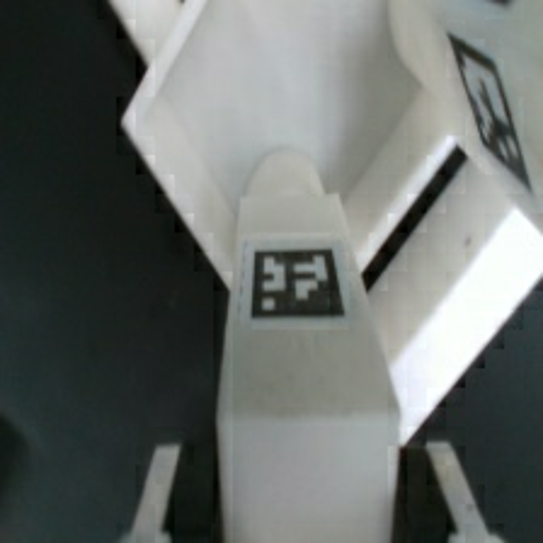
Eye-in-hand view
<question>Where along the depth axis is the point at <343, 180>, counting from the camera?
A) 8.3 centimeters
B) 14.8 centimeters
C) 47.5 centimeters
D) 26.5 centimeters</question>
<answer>B</answer>
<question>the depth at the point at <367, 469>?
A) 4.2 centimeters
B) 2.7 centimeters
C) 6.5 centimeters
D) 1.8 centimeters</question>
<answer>C</answer>
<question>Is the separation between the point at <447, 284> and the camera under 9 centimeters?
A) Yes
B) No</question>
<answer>B</answer>
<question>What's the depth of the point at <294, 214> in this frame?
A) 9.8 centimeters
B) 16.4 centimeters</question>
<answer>A</answer>
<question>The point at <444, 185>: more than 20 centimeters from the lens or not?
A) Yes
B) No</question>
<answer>B</answer>
